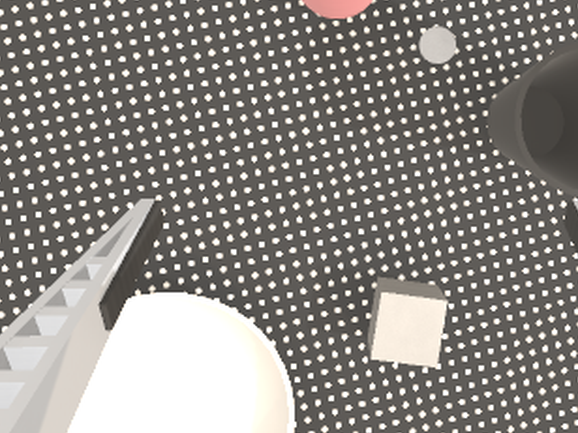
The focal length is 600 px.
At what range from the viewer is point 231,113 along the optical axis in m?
0.362

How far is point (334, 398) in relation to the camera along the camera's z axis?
38.1 centimetres

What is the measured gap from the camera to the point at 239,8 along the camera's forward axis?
1.155 ft

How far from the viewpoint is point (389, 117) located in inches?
13.95

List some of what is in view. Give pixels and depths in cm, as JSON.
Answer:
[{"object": "bowl", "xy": [175, 426], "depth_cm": 38.6}, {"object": "coin", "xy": [438, 45], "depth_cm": 34.4}, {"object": "block", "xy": [406, 323], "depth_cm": 33.6}]

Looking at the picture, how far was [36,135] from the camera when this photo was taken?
0.372 metres
